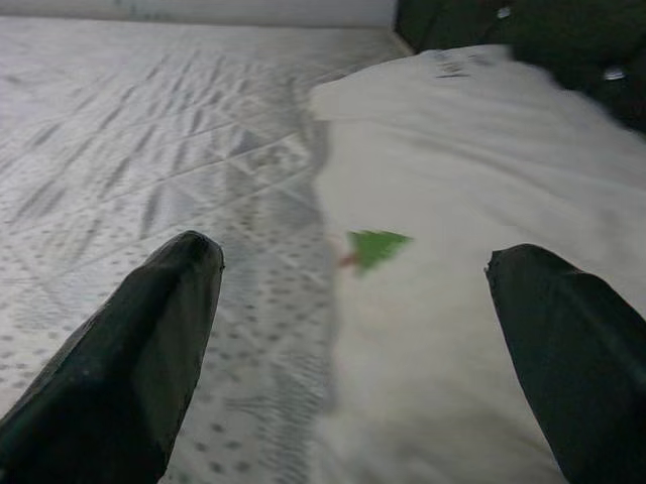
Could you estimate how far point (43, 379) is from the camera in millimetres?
56

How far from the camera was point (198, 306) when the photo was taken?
8.4cm

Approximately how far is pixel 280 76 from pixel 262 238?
1.843ft

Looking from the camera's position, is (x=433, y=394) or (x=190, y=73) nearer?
(x=433, y=394)

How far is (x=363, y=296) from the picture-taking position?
0.910 feet

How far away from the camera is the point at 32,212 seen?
486 millimetres

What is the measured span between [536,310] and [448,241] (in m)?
0.188

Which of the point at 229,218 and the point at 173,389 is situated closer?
the point at 173,389

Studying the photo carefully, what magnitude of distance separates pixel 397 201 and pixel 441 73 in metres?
0.208

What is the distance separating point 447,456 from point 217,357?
199mm

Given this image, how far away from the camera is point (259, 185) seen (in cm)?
56.6

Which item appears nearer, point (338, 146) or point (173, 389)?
point (173, 389)

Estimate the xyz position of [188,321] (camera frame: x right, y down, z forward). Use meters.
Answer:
(-0.026, 0.016, 0.078)

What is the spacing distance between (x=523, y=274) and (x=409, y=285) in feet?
0.575

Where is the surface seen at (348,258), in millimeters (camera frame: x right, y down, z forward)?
(19, 16, 309)

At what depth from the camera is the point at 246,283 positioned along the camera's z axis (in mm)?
416

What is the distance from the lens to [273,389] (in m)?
0.327

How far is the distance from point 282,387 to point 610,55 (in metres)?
0.489

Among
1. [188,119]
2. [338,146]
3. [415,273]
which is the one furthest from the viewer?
[188,119]

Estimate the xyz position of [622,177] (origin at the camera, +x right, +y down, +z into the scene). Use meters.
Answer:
(0.193, -0.039, 0.265)

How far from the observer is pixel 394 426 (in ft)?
0.758

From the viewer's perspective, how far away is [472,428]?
8.58 inches

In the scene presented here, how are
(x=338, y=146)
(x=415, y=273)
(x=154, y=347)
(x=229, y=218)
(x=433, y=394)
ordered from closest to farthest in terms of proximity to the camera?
1. (x=154, y=347)
2. (x=433, y=394)
3. (x=415, y=273)
4. (x=338, y=146)
5. (x=229, y=218)
